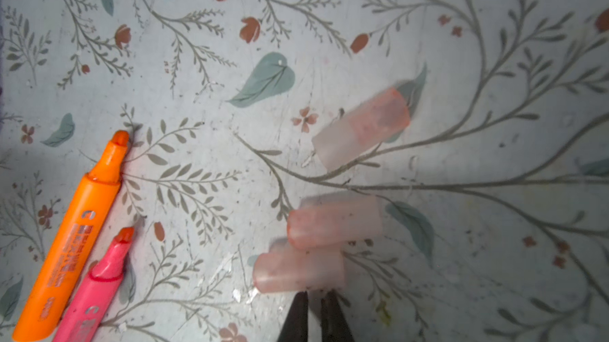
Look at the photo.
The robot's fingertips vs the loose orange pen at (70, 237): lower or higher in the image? Lower.
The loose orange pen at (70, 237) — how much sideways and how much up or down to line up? 12.5 cm left and 1.0 cm up.
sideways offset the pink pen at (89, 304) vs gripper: 11.3 cm left.
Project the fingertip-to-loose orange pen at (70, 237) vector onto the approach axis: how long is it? 2.6 cm.
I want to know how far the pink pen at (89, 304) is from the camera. 11.3 cm.
